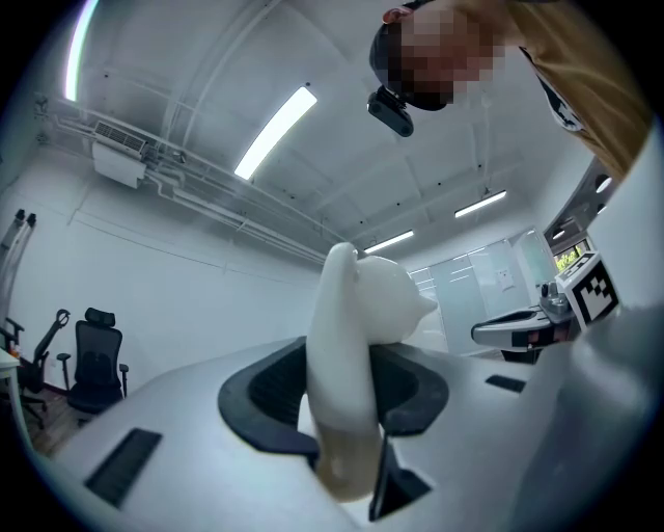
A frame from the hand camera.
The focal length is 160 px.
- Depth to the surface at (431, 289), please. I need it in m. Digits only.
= 3.69
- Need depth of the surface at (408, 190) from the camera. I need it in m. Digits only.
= 3.15
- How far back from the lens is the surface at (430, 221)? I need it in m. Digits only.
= 4.01
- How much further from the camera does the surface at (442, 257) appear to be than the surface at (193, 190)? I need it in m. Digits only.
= 1.82
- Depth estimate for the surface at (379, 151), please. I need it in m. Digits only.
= 2.30
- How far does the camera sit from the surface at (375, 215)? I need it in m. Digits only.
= 3.92
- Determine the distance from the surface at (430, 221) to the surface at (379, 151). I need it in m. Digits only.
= 2.75
